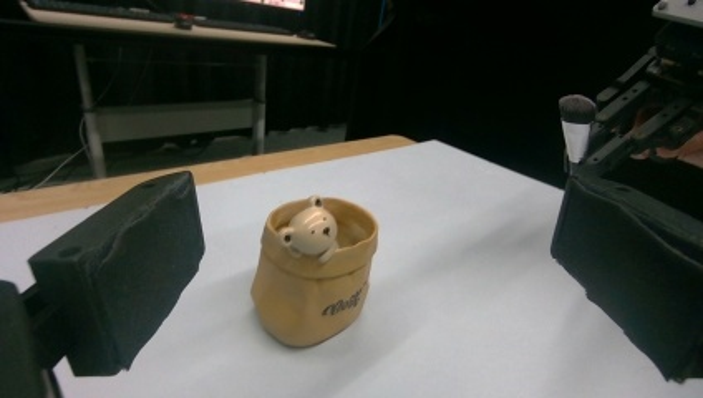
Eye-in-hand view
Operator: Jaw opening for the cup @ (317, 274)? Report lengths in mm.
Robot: Close to 77 mm.
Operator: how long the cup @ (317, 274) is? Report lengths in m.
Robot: That's around 0.108 m.
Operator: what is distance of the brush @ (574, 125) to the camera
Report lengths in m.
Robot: The depth is 0.241 m.
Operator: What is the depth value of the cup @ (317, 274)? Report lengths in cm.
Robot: Depth: 21.9 cm.
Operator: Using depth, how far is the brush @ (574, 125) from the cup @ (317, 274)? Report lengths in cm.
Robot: Just about 19.7 cm.
